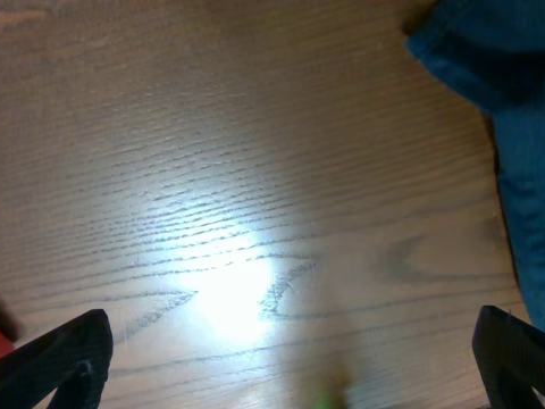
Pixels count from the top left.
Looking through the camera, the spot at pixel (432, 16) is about 20 centimeters away.
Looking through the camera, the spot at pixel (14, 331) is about 26 centimeters away.
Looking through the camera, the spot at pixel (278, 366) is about 29 centimeters away.
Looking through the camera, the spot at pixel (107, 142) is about 22 centimeters away.
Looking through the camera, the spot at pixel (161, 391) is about 29 centimeters away.
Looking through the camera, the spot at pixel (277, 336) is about 28 centimeters away.
